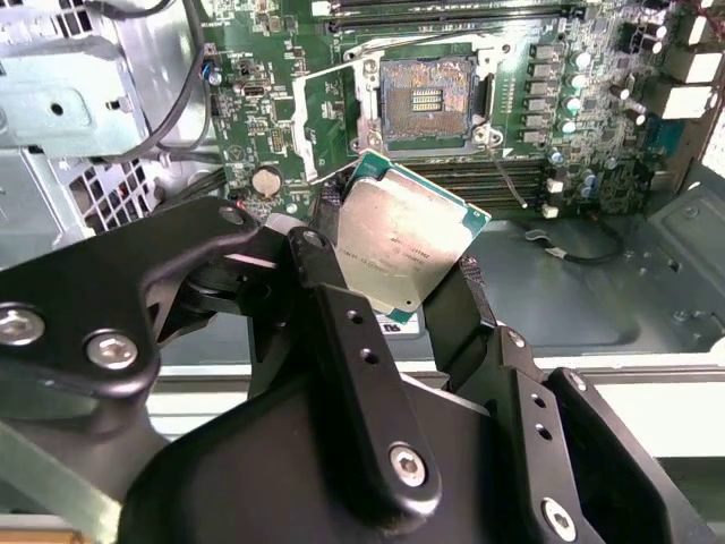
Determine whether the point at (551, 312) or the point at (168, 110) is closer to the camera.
the point at (551, 312)
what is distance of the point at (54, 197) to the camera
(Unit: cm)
around 24.8 cm
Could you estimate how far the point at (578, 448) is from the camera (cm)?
around 10.2 cm
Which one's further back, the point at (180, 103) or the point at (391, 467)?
the point at (180, 103)
